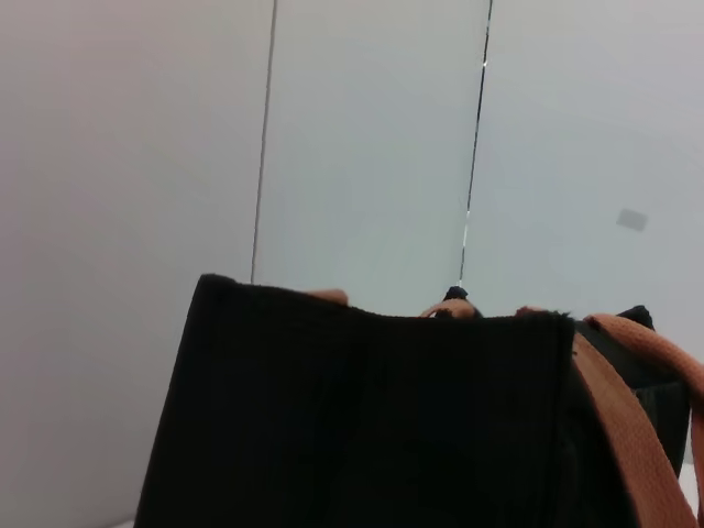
depth at the point at 681,42: 0.76m
distance camera to the point at 624,228: 0.79m
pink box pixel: Not in this picture
viewer distance to the pale panelled wall near 364,143: 0.67m
